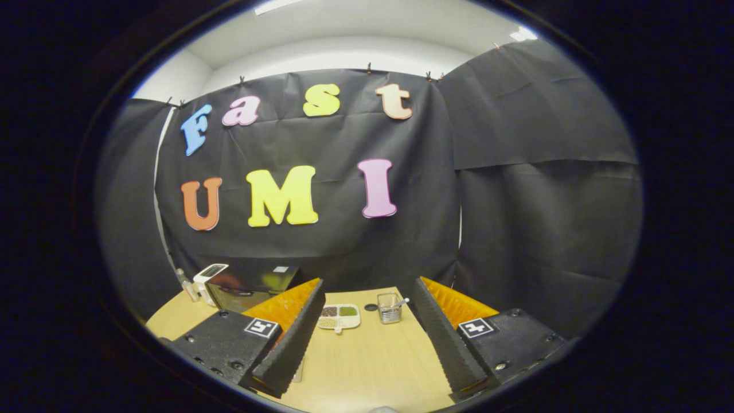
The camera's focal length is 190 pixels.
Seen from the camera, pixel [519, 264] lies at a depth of 53.2 cm.
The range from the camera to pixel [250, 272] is 57.0 cm.
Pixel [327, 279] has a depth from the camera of 82.4 cm.
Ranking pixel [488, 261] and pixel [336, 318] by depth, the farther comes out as pixel [488, 261].
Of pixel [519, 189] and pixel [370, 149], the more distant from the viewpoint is pixel [370, 149].
